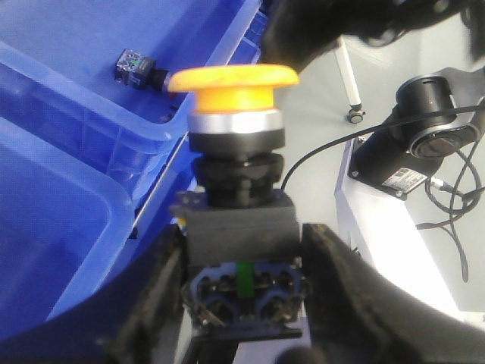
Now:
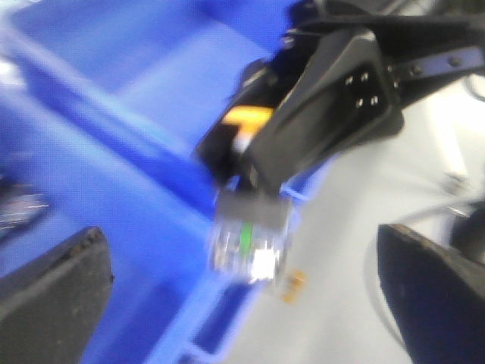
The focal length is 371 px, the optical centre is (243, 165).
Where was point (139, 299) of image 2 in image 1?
[24, 266]
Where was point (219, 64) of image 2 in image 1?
out of view
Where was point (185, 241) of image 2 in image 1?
[69, 196]
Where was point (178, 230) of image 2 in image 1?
[57, 184]
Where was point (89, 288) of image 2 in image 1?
on the gripper
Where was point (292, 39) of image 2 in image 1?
moved
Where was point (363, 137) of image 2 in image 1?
moved
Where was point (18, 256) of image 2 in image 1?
out of view
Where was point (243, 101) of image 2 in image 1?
moved
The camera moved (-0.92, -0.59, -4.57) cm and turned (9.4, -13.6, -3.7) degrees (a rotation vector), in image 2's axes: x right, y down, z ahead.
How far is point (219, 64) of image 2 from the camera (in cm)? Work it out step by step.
Match in image 1: out of view, so can't triangulate
Estimated depth ≈ 64.6 cm
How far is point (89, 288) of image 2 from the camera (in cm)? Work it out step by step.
Match in image 1: it moves with the camera, so can't triangulate
Estimated depth ≈ 8.8 cm
